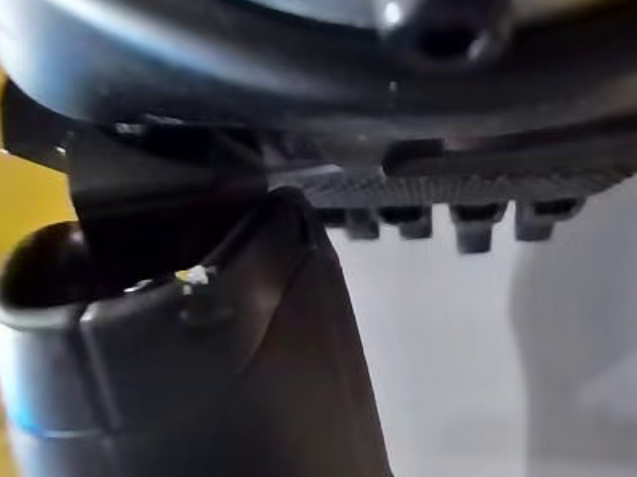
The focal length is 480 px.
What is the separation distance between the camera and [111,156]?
0.072 metres

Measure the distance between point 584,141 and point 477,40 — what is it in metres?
0.022

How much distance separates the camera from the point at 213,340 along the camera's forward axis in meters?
0.052

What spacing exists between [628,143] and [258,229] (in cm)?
5.0

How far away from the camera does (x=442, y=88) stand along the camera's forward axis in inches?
2.15

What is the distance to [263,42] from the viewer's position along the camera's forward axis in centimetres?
5.6

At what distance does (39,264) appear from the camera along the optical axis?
75 mm

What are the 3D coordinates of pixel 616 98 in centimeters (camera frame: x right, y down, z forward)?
(3.5, -1.7, 5.4)

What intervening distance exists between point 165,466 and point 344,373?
25 millimetres

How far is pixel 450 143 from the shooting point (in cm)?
6.8

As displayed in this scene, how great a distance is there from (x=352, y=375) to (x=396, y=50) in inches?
1.70

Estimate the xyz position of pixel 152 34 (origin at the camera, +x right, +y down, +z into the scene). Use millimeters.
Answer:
(-18, -22, 58)

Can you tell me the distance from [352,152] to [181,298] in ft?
0.097

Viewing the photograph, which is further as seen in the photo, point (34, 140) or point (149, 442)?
point (34, 140)

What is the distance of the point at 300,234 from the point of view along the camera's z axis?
0.073m

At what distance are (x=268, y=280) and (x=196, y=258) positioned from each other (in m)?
0.012

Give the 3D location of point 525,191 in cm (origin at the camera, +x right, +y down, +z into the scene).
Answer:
(3.6, -0.8, 8.1)

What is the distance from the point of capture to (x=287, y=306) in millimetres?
64

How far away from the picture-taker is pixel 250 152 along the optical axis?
7.4cm

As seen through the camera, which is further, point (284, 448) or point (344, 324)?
point (344, 324)
